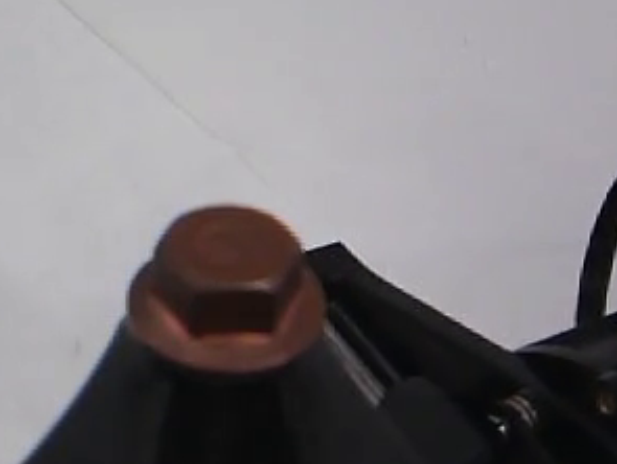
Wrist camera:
Question: I want to know how far the surface at (187, 122) is from the surface at (379, 191).
1: 660 mm 2: 329 mm 3: 164 mm 4: 1324 mm
Answer: 3

Question: Which is the more faraway one, the surface at (122, 276) or the surface at (47, 63)?
1: the surface at (122, 276) 2: the surface at (47, 63)
Answer: 2

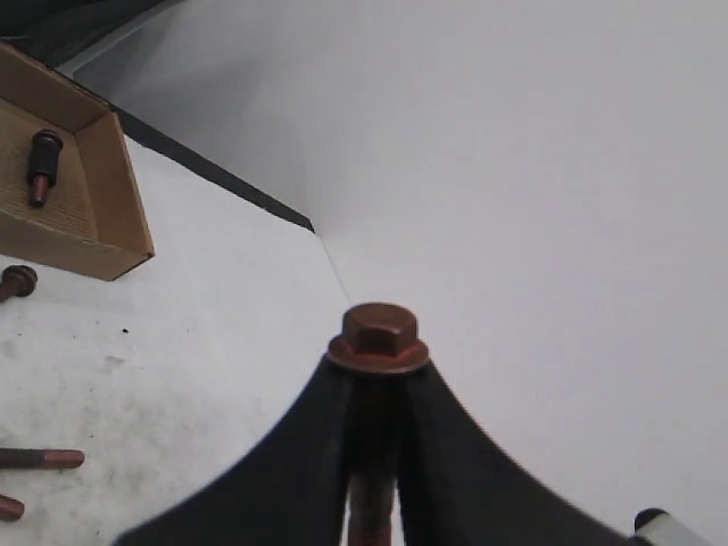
Question: I want to know how far the surface at (405, 118) is from the surface at (385, 79).
1: 40 mm 2: 79 mm 3: 21 mm
Answer: 2

Question: Which is the more faraway one, the surface at (229, 497) or the surface at (521, 262)?
1: the surface at (521, 262) 2: the surface at (229, 497)
Answer: 1

